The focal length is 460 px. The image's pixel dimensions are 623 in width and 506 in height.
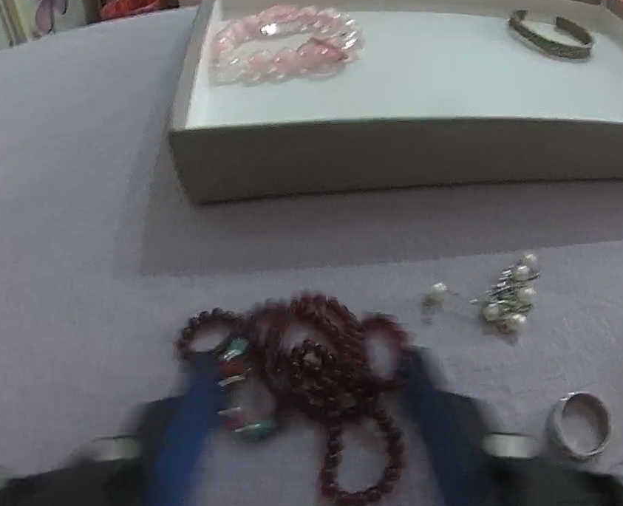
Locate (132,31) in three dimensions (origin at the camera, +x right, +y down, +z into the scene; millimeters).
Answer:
(-129, -160, 282)

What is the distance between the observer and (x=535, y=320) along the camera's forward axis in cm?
13.6

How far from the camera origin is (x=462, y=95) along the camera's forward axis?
21.8cm

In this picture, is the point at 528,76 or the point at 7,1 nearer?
the point at 528,76

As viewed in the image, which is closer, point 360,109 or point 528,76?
point 360,109

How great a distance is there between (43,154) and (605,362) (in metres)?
0.258

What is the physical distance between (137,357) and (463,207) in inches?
5.05

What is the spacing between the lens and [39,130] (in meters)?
0.211

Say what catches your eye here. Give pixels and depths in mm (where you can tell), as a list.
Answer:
- silver ring [581,424]
- shallow grey tray [463,162]: 162 mm
- pink bead bracelet [285,40]
- dark metal cuff [551,32]

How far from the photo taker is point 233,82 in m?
0.221

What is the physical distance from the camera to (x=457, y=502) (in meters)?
0.069

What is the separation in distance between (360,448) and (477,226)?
9.3 centimetres

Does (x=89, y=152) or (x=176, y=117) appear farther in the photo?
(x=89, y=152)

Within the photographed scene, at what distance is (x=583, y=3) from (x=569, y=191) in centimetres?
25.3

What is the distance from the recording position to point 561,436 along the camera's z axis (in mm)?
109

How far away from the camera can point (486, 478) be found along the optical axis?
0.069 meters

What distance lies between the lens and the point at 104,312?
141 mm

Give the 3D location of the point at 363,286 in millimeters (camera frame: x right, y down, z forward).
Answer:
(17, 11, 146)
